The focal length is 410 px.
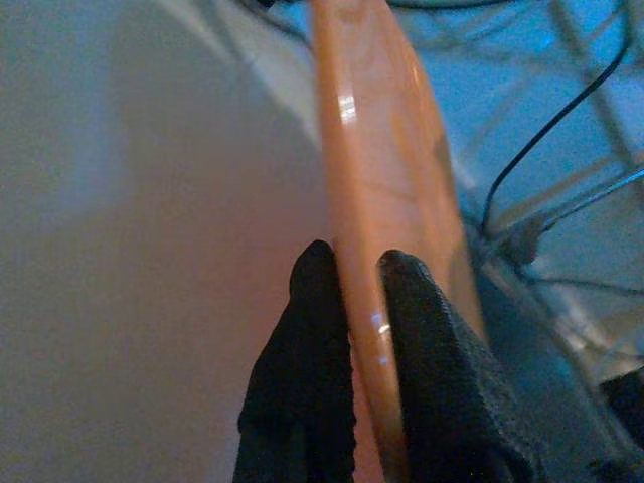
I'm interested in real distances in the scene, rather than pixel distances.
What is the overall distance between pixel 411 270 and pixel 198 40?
0.715 ft

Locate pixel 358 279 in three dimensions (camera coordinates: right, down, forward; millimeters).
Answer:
(7, 6, 75)

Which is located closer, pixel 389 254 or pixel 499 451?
pixel 499 451

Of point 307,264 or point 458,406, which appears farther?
point 307,264

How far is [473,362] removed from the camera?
0.061m

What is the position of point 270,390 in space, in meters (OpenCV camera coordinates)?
(-0.008, 0.021, 0.061)

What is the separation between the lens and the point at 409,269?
77mm

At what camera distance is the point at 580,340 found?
0.704 metres

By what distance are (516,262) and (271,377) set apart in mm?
501

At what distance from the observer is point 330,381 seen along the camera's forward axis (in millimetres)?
61

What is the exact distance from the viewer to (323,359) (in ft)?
0.208

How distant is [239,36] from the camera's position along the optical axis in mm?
278

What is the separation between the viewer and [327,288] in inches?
2.94

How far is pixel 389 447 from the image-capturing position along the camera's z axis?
0.062 metres

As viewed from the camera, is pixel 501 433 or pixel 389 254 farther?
pixel 389 254

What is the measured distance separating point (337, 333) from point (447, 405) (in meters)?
0.020

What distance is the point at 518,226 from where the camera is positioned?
1.630 feet

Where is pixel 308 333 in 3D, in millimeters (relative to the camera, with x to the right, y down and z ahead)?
(-2, 14, 67)

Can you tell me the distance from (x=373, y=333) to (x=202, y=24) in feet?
0.816
